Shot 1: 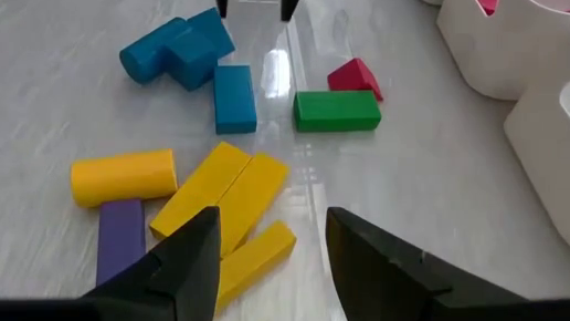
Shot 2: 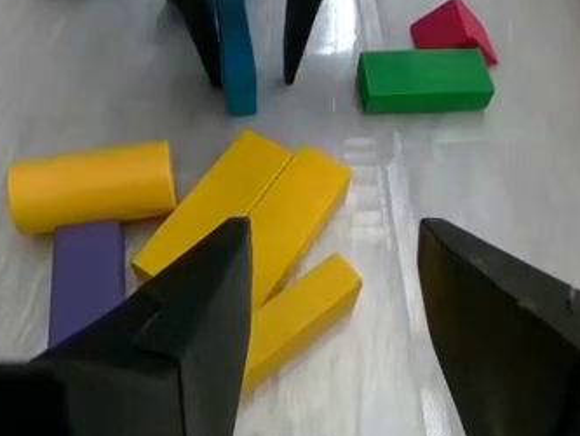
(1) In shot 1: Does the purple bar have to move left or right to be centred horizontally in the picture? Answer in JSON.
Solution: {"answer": "right"}
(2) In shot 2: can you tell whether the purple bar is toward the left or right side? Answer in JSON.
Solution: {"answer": "left"}
